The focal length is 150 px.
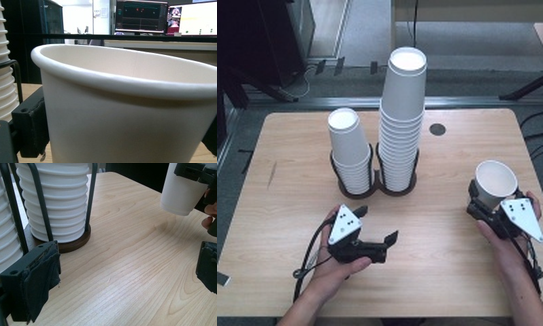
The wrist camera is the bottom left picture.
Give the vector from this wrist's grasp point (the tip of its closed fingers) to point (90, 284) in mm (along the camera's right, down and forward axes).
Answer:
(-36, 44, 79)

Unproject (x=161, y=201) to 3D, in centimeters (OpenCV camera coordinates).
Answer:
(10.2, -8.1, 27.8)

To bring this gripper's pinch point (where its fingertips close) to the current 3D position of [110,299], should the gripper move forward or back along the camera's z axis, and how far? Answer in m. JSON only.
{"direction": "forward", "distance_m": 0.065}

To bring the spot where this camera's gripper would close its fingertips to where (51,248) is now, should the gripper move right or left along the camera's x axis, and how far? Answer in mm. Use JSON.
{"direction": "left", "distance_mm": 46}

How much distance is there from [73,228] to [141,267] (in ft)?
0.388

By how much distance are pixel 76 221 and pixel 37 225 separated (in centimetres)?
5.3

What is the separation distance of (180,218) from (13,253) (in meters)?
0.361

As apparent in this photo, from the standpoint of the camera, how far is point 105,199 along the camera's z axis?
0.395 metres

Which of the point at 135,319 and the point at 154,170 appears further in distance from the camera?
the point at 154,170

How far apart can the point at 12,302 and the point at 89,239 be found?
0.198 meters

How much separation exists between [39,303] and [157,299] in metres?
0.155

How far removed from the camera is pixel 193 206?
256mm

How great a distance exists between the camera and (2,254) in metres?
0.164

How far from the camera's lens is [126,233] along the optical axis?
0.288 metres

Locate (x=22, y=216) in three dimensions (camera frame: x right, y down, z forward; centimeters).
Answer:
(-16.6, -5.4, 28.8)

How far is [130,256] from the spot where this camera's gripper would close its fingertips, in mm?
130

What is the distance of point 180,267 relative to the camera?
0.234 metres

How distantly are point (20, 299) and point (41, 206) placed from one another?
0.460 ft

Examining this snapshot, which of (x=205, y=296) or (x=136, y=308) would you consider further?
(x=205, y=296)

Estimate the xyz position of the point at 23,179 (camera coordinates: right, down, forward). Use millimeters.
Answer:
(-98, -75, 171)

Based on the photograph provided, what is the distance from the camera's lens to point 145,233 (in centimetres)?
29.6

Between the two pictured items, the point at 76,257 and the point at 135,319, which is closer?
the point at 135,319

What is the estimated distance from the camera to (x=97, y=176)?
0.539 metres

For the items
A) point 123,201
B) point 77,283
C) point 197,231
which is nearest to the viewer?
point 77,283

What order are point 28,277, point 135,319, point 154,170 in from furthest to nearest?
point 154,170 > point 135,319 > point 28,277

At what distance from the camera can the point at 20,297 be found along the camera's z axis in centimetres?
6.3

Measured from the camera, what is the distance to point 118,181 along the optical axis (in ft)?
1.710
